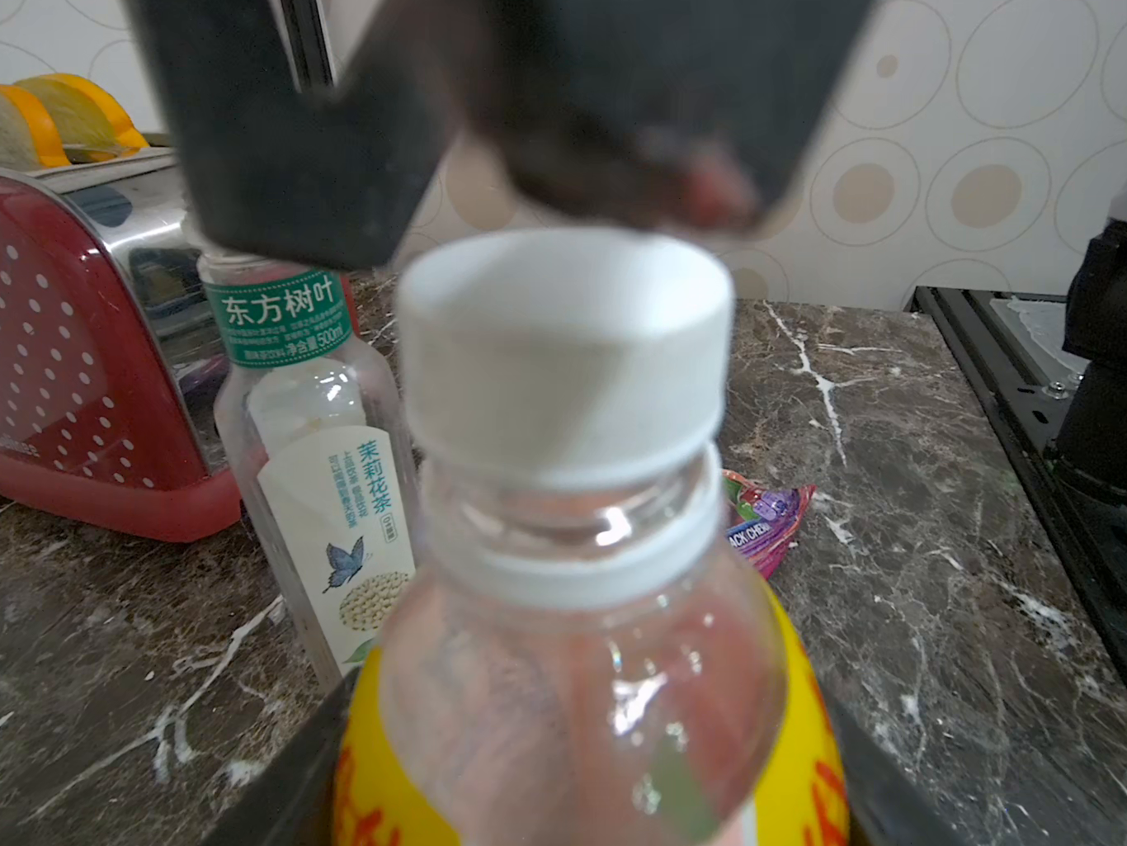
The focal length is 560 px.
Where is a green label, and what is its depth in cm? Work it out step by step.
Position in the image: (283, 320)
Endpoints: (275, 281), (284, 365)
Span in pixels = sqrt((284 - 275)**2 + (365 - 281)**2) = 84 px
Real span ~ 2.6 cm
Distance from the camera = focal length * real span / span in pixels = 560 * 2.6 / 84 = 17.3 cm
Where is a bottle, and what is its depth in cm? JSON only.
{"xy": [311, 427], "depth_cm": 18.8}
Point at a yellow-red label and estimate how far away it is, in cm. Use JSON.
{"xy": [784, 833], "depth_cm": 6.5}
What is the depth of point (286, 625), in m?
0.280
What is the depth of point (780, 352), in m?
0.499
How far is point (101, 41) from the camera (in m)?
0.499
